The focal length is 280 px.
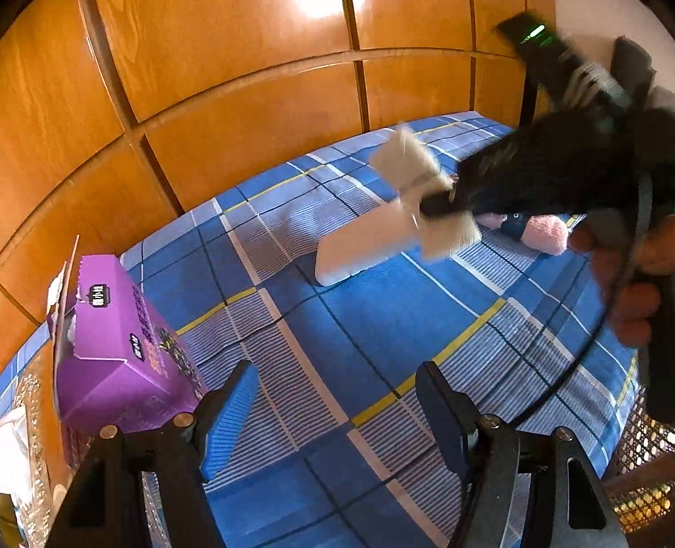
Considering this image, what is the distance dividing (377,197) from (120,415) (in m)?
0.334

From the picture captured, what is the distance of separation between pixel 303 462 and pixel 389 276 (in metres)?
0.173

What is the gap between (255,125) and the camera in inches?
15.33

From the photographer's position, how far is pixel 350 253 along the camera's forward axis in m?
0.237

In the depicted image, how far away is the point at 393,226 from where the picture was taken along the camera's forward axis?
21.4cm

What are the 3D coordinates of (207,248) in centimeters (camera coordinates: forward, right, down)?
(31.4, -15.9, -3.3)

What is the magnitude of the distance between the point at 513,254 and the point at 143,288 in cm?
43.0

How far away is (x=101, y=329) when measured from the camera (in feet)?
0.306

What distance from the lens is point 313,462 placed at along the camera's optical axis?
15.3 centimetres

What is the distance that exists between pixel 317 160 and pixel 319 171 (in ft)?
0.137

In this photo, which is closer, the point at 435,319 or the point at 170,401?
the point at 170,401

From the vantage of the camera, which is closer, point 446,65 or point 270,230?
point 270,230

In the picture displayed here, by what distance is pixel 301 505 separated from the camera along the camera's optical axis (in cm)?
13.1

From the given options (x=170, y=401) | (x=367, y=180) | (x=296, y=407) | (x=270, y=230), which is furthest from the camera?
(x=367, y=180)

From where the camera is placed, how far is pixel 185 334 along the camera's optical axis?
23.6cm

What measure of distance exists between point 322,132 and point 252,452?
0.492 meters

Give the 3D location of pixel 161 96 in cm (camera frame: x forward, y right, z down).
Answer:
(27.2, -24.6, -25.6)

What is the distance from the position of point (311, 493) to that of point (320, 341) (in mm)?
119

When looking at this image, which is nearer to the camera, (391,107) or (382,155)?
(382,155)

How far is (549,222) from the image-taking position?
0.730 ft

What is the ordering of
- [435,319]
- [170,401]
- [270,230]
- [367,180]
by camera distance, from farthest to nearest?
[367,180], [270,230], [435,319], [170,401]

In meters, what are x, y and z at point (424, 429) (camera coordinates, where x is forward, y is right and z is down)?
(0.159, 0.059, 0.104)

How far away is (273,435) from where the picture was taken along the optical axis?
0.555 feet
